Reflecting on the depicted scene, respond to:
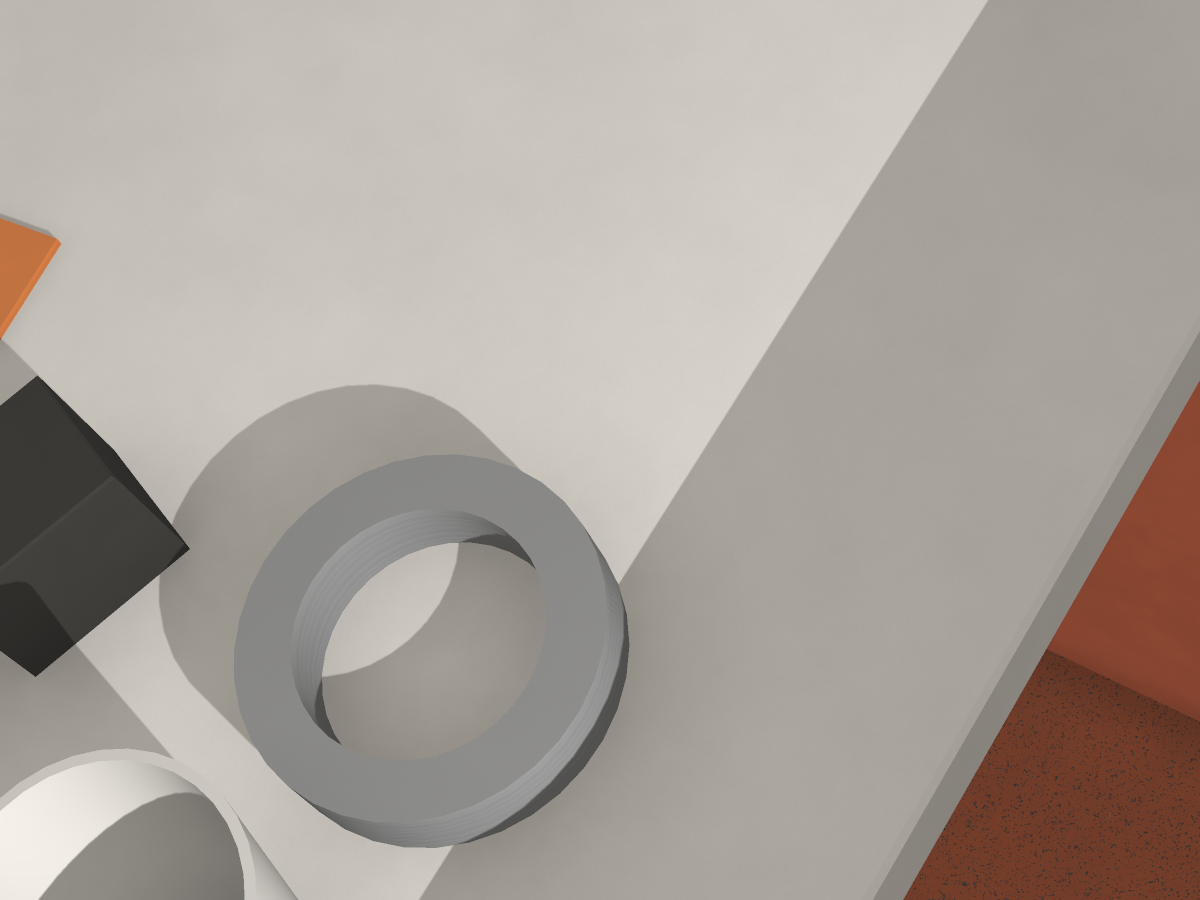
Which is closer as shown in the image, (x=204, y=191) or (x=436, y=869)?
(x=436, y=869)

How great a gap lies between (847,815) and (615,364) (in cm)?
16.0

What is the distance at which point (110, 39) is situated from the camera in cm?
81.0

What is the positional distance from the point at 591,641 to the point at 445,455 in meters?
0.077

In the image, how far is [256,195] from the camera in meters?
0.761

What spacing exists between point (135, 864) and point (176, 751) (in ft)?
0.202

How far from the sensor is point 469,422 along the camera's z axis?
69.9cm

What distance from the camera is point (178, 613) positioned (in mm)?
697

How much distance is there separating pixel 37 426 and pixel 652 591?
188 mm

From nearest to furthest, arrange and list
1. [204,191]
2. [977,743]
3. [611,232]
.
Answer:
[977,743] → [611,232] → [204,191]

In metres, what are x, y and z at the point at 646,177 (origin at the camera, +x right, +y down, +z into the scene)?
(0.015, -0.086, 0.722)

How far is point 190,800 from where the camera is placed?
585 mm

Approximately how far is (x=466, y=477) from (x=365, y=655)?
2.42 inches

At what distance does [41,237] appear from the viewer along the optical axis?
773mm

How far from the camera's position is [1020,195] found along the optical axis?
0.682 meters

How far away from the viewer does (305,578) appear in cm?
66.2

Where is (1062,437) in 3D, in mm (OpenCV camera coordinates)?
(130, -4, 644)

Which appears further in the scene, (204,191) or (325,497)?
(204,191)

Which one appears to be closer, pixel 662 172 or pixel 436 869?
pixel 436 869

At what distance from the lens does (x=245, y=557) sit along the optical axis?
69.9 centimetres

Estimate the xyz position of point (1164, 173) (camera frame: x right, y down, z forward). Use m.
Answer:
(0.166, -0.081, 0.673)

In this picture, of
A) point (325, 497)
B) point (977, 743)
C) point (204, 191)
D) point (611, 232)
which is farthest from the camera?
point (204, 191)

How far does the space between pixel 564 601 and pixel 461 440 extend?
3.24 inches
